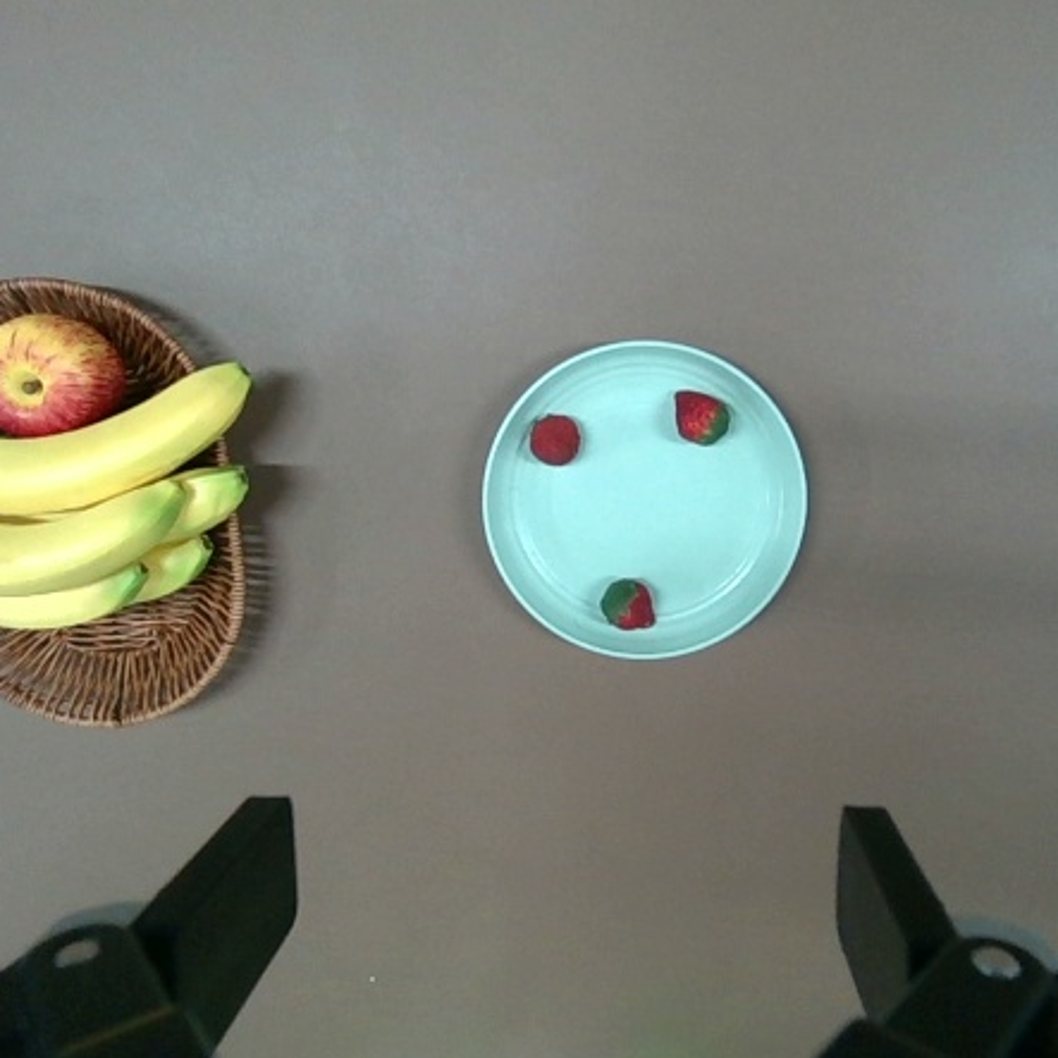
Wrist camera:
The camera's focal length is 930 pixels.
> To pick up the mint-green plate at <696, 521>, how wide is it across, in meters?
0.20 meters
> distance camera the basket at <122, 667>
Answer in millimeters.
Looks like 602 millimeters.
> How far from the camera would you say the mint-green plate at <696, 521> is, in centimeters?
Close to 59 centimeters.
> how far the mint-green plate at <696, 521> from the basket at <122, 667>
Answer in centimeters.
I get 39 centimeters.
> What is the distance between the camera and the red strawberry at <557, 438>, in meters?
Close to 0.56 meters.
